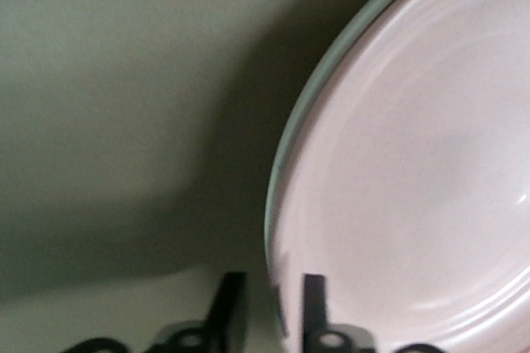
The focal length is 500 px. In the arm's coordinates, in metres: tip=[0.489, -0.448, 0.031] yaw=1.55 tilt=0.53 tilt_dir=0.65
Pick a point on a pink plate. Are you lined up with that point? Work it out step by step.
Pink plate: pixel (484, 158)
Where the gripper would land: (273, 321)
Error right in the image: about 0.088 m
Error up in the image: about 0.034 m
Image right, in the arm's axes = (cos(yaw), sin(yaw)) = (cos(1.55), sin(1.55)) = (0.021, 1.000)
Image up, in the arm's axes = (-sin(yaw), cos(yaw)) = (-1.000, 0.021)
Move = error right * image right + error up * image up = 0.088 * (0.021, 1.000) + 0.034 * (-1.000, 0.021) = (-0.032, 0.089) m
Goal = tip + move = (0.489, -0.448) + (-0.032, 0.089) = (0.457, -0.359) m
Length of the move = sqrt((-0.032)^2 + 0.089^2) = 0.095 m
Lined up (within 0.02 m)? 0.095 >= 0.02, so no
